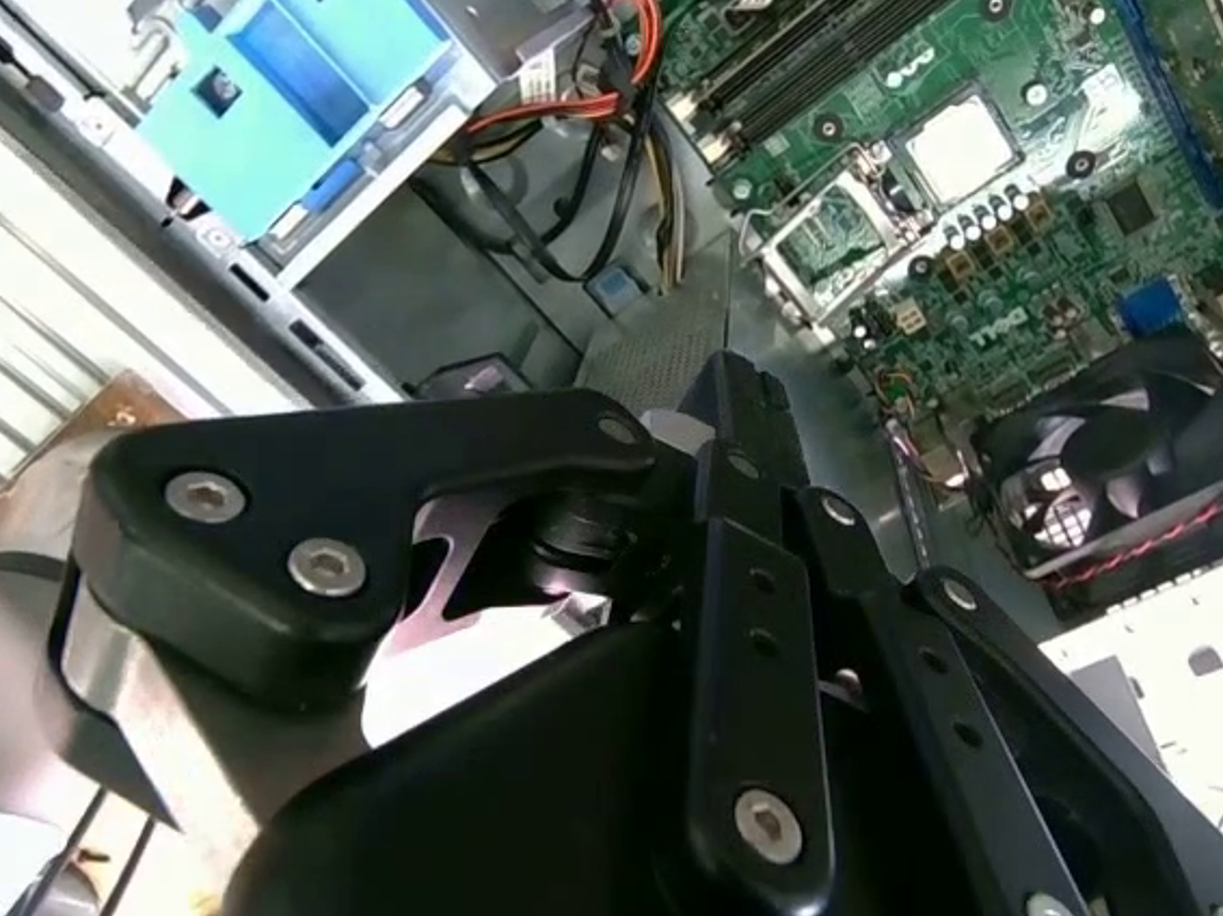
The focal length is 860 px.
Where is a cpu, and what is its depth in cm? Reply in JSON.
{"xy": [960, 147], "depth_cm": 34.9}
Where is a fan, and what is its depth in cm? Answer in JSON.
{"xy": [1096, 459], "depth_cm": 31.3}
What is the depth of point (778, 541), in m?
0.107
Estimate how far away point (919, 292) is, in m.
0.391
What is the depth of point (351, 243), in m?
0.396
